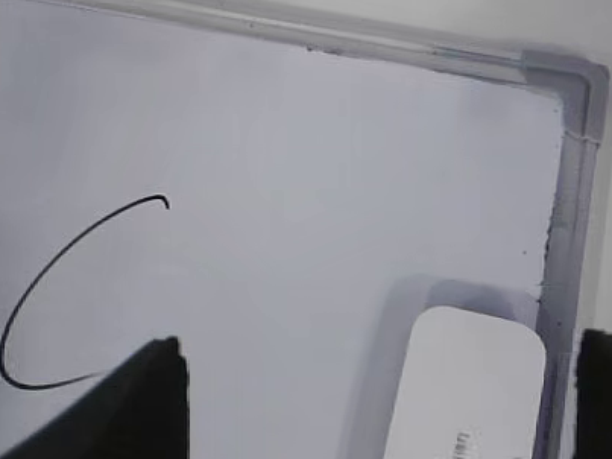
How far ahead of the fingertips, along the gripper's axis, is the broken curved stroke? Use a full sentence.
The approach depth from the fingertips to the broken curved stroke is about 0.201 meters.
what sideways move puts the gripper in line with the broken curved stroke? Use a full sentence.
Taken left-right from the claw, the broken curved stroke is located 0.172 meters left.
